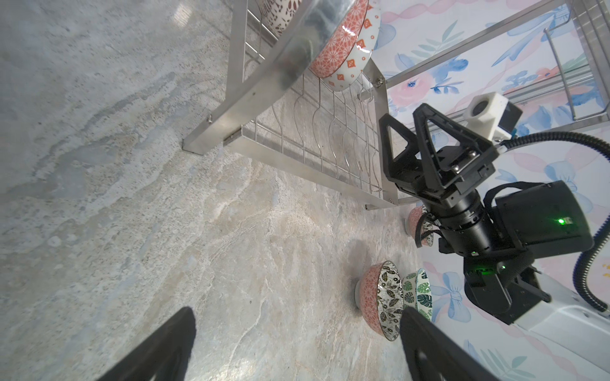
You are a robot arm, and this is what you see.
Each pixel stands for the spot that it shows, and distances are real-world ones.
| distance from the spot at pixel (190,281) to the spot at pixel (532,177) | 91.8 cm |
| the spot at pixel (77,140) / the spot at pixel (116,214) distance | 5.5 cm |
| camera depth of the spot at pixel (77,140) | 15.1 cm |
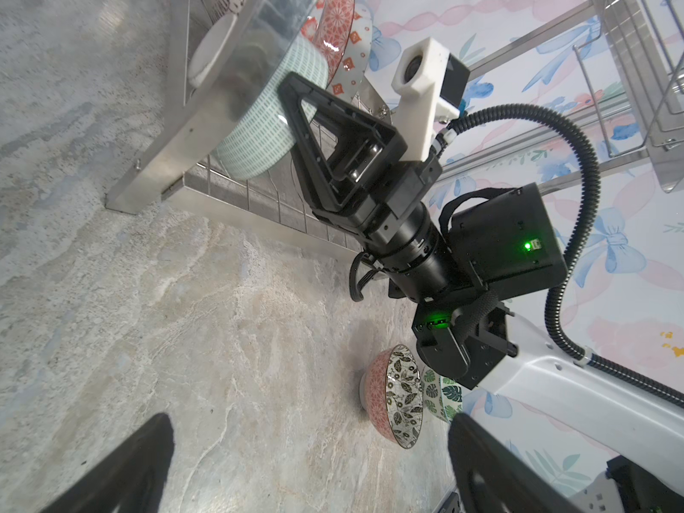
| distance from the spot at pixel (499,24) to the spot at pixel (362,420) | 64.8 cm |
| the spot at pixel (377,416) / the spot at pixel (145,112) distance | 37.4 cm |
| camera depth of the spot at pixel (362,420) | 38.8 cm |
